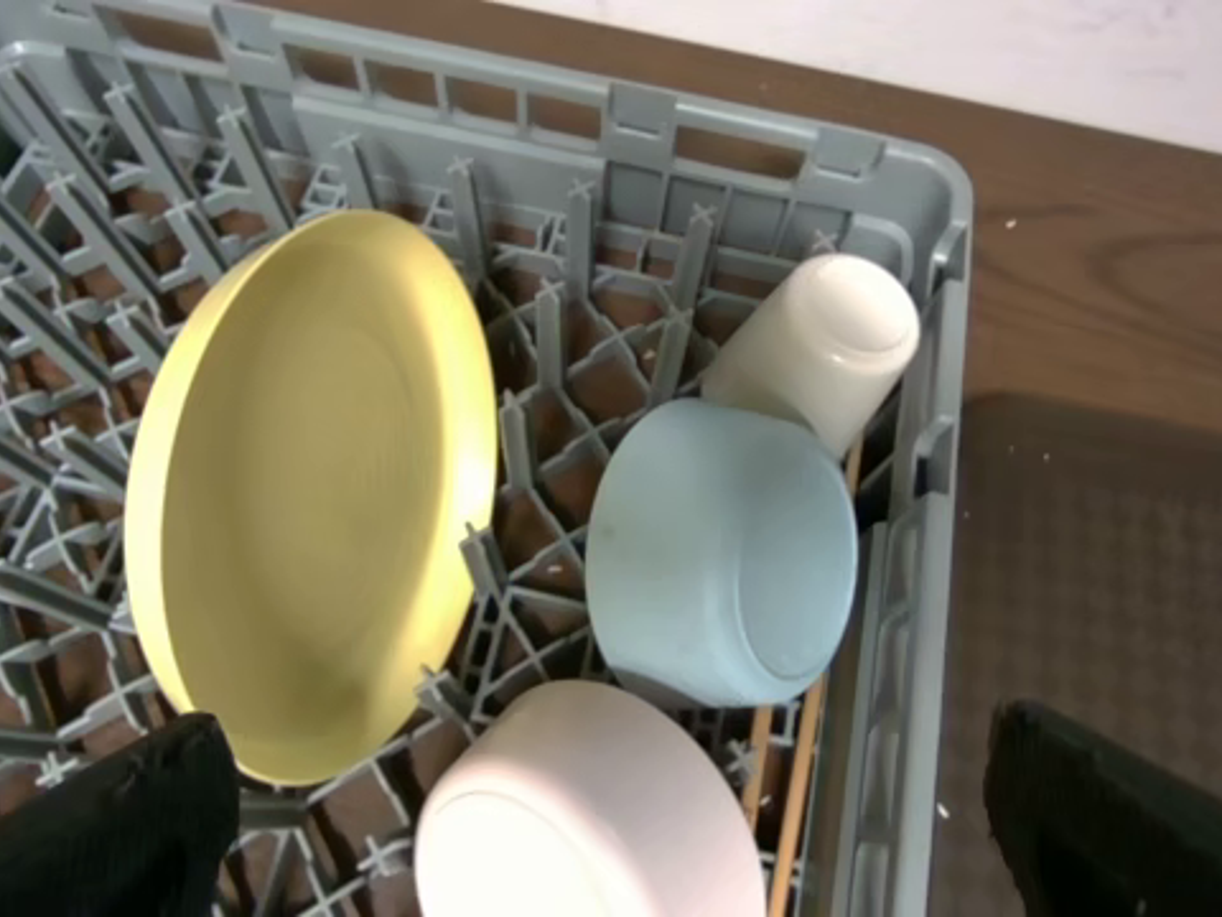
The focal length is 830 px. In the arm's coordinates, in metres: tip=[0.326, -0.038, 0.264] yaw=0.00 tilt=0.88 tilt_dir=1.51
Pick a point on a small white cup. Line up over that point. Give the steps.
Small white cup: at (581, 816)
Spot straight below the gripper: (555, 796)
Offset right in the image ≈ 0.007 m
Offset up in the image ≈ -0.006 m
Image right, in the arm's axes = (cos(yaw), sin(yaw)) = (cos(0.00), sin(0.00)) = (1.000, 0.000)
Image up, in the arm's axes = (-sin(yaw), cos(yaw)) = (0.000, 1.000)
Move = offset right × image right + offset up × image up = 0.007 × (1.000, 0.000) + (-0.006) × (0.000, 1.000) = (0.007, -0.006) m
New position = tip + move = (0.326, -0.038) + (0.007, -0.006) = (0.333, -0.044) m
Distance to move = √(0.007² + (-0.006)²) = 0.009 m
Lined up already (within 0.02 m)? 0.009 < 0.02, so yes
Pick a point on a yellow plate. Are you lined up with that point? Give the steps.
Yellow plate: at (309, 485)
Spot straight below the gripper: (555, 796)
Offset right in the image ≈ -0.085 m
Offset up in the image ≈ 0.096 m
Image right, in the arm's axes = (cos(yaw), sin(yaw)) = (cos(0.00), sin(0.00)) = (1.000, 0.000)
Image up, in the arm's axes = (-sin(yaw), cos(yaw)) = (0.000, 1.000)
Move = offset right × image right + offset up × image up = -0.085 × (1.000, 0.000) + 0.096 × (0.000, 1.000) = (-0.085, 0.096) m
New position = tip + move = (0.326, -0.038) + (-0.085, 0.096) = (0.241, 0.058) m
Distance to move = √((-0.085)² + 0.096²) = 0.128 m
Lined up (within 0.02 m)? 0.128 ≥ 0.02, so no
